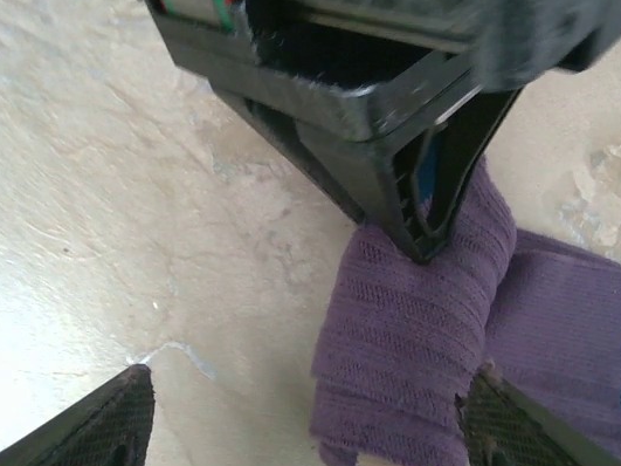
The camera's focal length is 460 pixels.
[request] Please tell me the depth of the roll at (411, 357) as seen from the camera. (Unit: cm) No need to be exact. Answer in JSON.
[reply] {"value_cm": 13}
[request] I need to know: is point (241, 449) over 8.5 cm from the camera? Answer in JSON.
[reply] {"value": true}
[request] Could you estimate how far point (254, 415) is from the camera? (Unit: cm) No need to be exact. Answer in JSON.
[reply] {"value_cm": 15}
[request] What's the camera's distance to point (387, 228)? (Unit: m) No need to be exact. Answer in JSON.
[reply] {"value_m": 0.12}
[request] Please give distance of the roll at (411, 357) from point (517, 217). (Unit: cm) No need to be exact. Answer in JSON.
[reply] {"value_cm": 9}
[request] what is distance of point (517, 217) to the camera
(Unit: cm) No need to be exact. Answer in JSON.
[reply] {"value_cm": 19}
